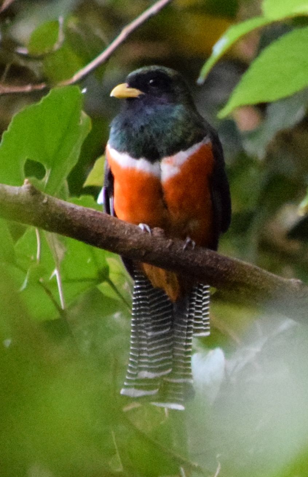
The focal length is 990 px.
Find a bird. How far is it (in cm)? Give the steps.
Position in the image: (174, 204)
Edges: (162, 67), (169, 406)
Size in pixels = sqrt((169 - 162)^2 + (406 - 67)^2) = 339 px
Physical size: about 24.0 cm
Depth = focal length * physical size / size in pixels = 990 * 24.0 / 339 = 70.1 cm
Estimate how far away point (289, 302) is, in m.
0.564
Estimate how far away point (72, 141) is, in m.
0.586
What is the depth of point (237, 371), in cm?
66.4
